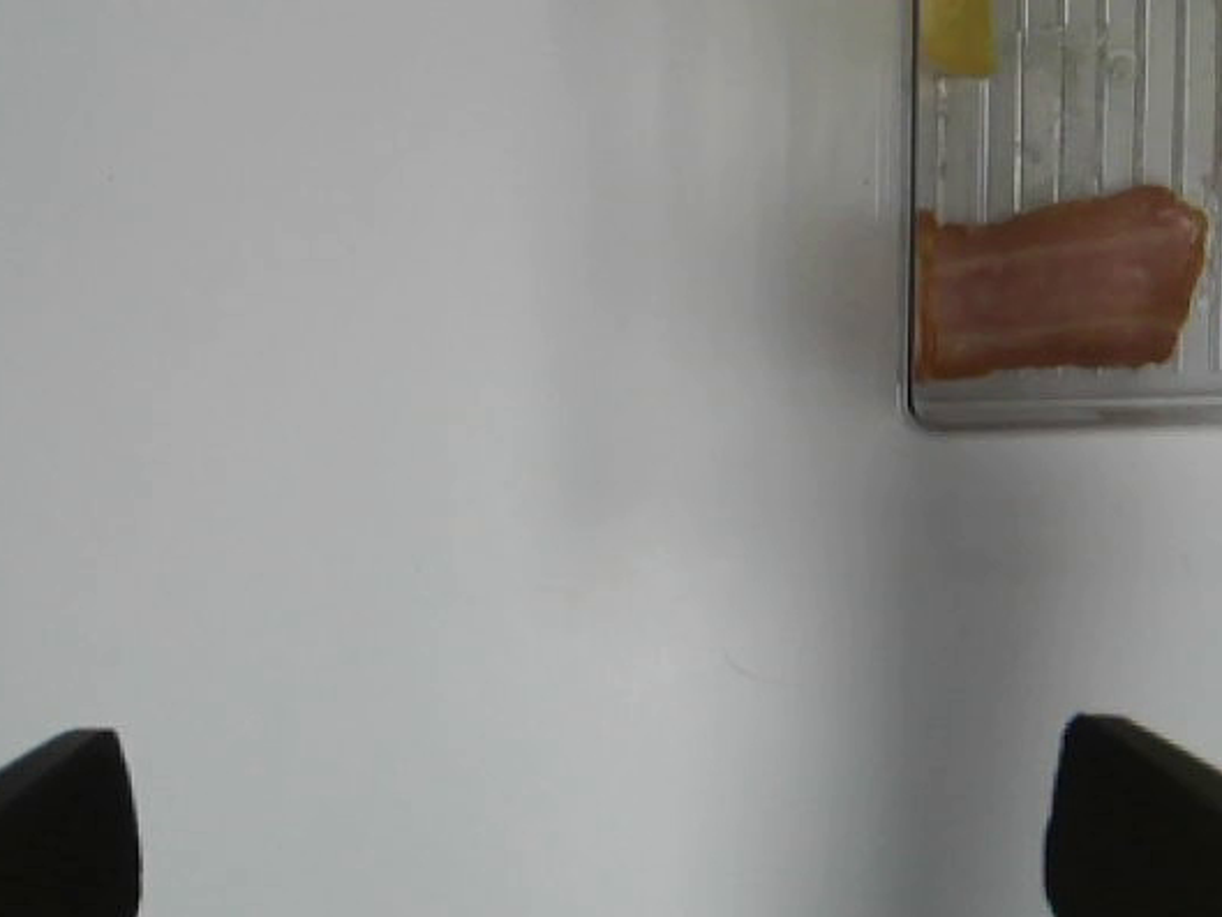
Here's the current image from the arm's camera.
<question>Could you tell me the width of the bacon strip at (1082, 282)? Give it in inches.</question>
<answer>I'd say 1.8 inches.</answer>
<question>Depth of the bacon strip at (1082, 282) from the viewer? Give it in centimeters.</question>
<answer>I'd estimate 32.3 centimeters.</answer>
